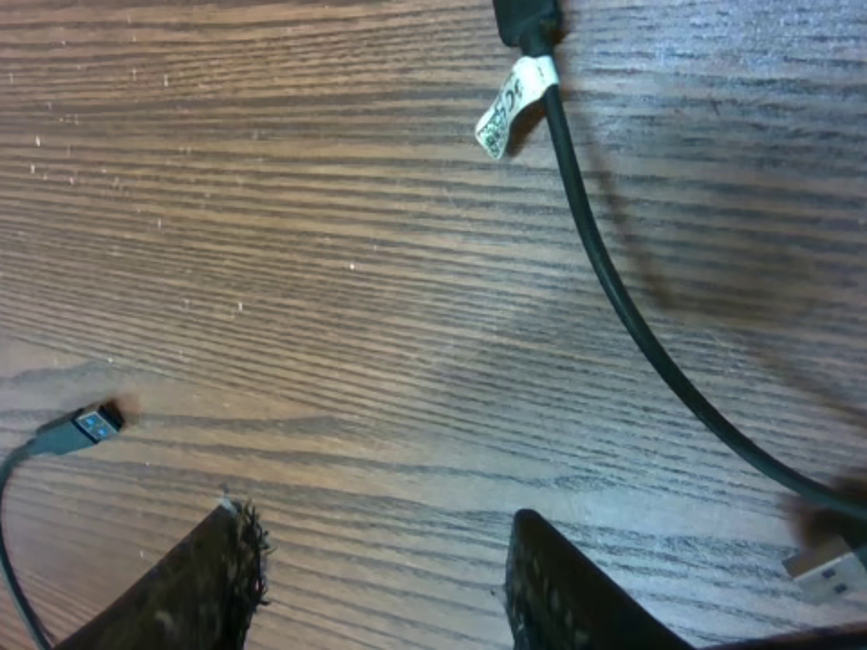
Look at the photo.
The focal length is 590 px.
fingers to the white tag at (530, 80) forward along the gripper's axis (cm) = 6
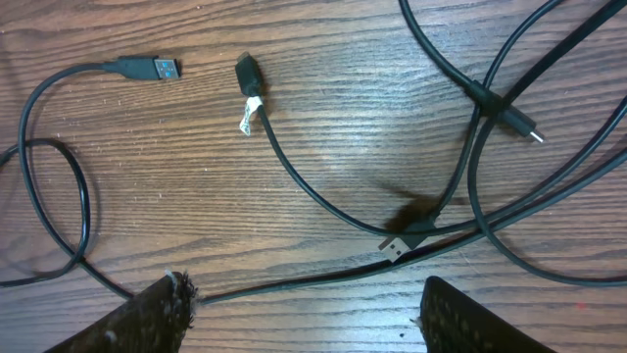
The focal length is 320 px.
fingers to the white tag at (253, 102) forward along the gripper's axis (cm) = 10
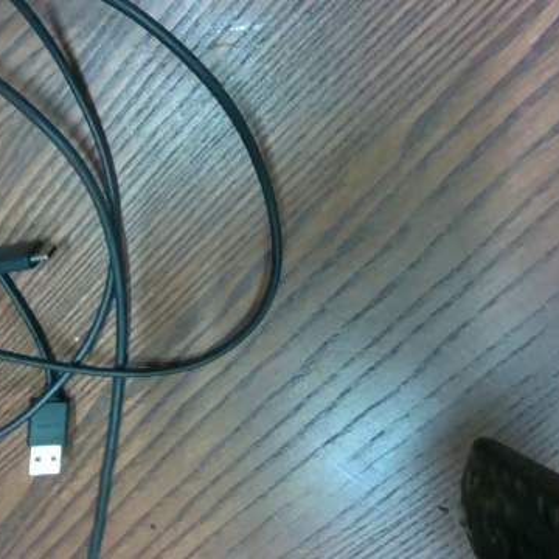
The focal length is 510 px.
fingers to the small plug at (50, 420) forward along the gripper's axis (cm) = 9
